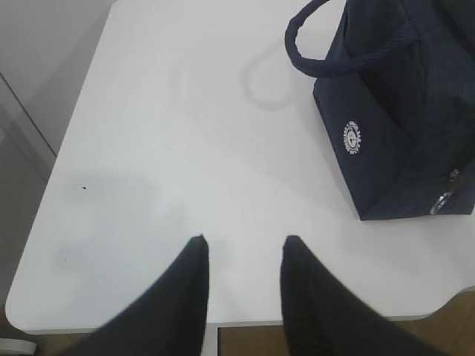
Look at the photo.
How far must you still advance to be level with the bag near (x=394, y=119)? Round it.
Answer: 19 cm
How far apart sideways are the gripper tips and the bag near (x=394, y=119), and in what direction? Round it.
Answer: right 12 cm
